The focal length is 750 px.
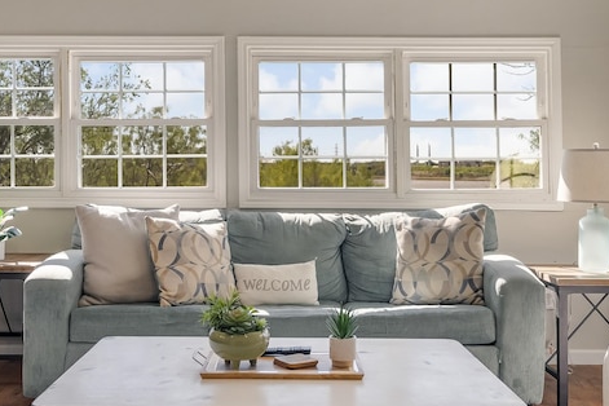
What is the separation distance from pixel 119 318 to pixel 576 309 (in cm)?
283

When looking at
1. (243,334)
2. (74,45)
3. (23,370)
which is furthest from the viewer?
(74,45)

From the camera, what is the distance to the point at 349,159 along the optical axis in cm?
481

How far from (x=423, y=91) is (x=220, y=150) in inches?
53.3

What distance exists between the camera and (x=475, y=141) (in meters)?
4.83

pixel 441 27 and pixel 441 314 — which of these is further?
pixel 441 27

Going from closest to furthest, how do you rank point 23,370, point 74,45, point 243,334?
point 243,334 → point 23,370 → point 74,45

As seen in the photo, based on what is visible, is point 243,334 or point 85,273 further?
point 85,273

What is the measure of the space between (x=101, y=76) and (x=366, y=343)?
2.77 meters

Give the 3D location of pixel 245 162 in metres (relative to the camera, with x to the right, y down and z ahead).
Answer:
(-0.37, -0.26, 4.69)

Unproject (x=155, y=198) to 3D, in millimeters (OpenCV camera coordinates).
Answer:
(-939, -29, 4694)

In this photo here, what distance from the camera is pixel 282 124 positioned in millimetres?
4769

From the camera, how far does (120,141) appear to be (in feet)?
15.7

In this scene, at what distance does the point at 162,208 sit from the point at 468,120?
202cm

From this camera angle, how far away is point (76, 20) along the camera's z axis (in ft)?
15.2

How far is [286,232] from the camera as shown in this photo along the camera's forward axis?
4.24 meters

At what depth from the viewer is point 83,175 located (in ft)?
15.6

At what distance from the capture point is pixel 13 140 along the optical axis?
474cm

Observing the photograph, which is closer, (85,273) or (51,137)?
(85,273)

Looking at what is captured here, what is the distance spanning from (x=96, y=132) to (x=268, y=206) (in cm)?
121

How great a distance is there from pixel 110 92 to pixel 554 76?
9.25 ft

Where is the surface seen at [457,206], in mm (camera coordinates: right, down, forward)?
(928, 19, 4581)

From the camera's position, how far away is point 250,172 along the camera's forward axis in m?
4.72
